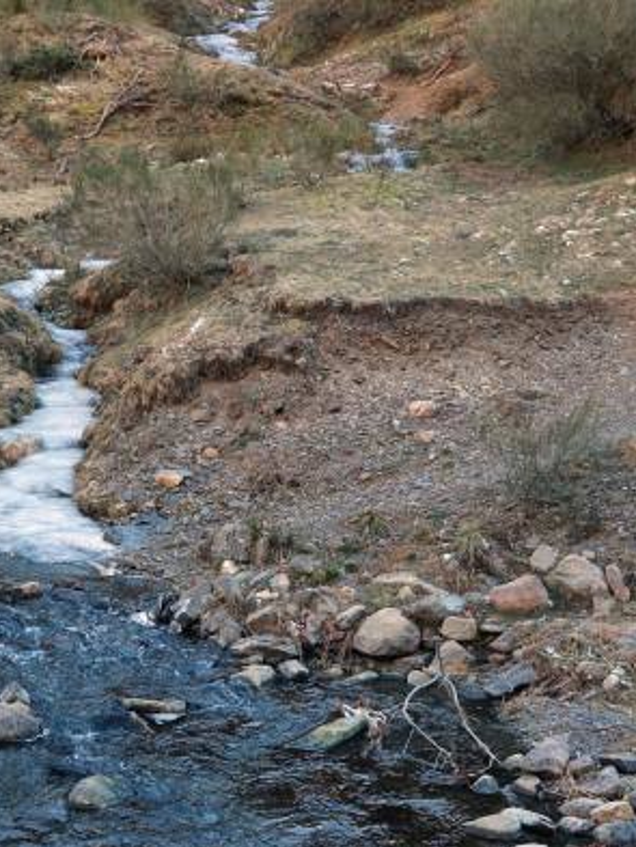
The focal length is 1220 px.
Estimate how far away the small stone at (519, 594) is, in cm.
668.0
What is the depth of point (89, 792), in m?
4.904
